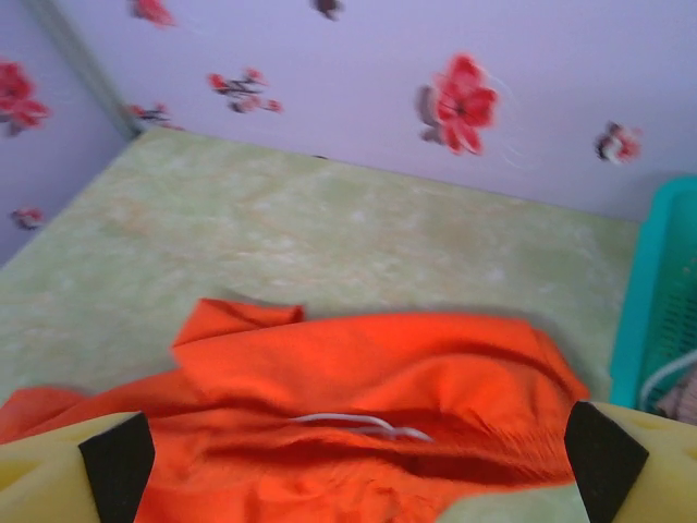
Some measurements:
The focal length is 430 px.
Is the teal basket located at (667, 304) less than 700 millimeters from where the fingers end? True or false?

true

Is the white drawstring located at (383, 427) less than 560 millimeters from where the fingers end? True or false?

true

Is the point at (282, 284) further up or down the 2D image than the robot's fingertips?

up

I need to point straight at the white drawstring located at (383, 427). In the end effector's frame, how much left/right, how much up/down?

right 24 millimeters and down 188 millimeters

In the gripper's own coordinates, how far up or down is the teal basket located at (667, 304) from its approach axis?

down 118 millimeters

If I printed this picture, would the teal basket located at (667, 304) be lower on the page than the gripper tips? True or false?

false

